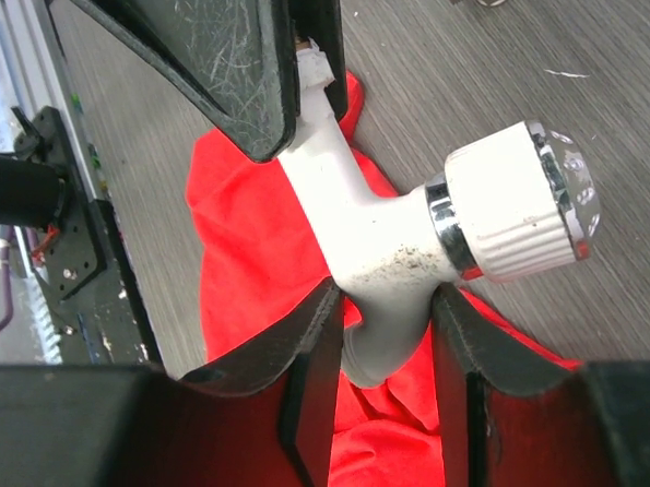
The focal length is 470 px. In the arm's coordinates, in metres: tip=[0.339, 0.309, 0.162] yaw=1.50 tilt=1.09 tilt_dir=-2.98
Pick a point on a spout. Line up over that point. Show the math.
Spout: at (380, 340)
Where the gripper would land: (385, 287)
Offset right in the image ≈ 0.003 m
Offset up in the image ≈ -0.016 m
Image right, in the arm's axes = (cos(yaw), sin(yaw)) = (cos(1.50), sin(1.50)) = (0.071, 0.997)
Image up, in the arm's axes = (-sin(yaw), cos(yaw)) = (-0.997, 0.071)
Move = offset right × image right + offset up × image up = 0.003 × (0.071, 0.997) + (-0.016) × (-0.997, 0.071) = (0.016, 0.002) m
Target = tip + move = (0.339, 0.309) + (0.016, 0.002) = (0.355, 0.311) m
Length of the move = √(0.016² + 0.002²) = 0.016 m
Lined up to begin with (within 0.02 m)? 0.016 < 0.02, so yes
